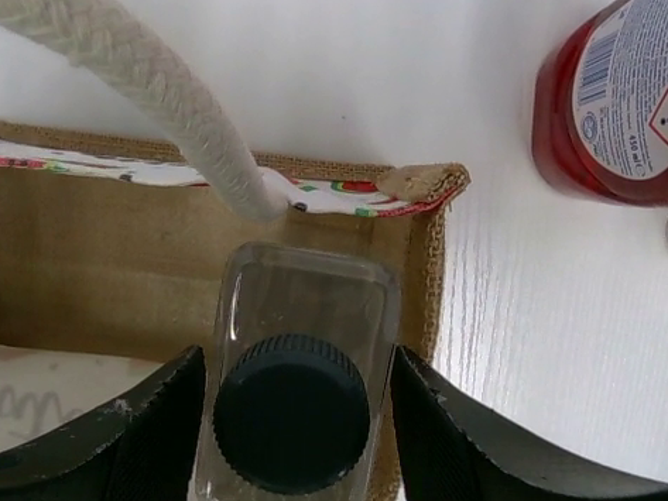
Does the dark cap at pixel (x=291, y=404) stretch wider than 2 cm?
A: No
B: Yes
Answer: B
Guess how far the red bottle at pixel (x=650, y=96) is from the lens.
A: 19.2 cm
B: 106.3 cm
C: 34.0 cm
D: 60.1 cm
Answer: A
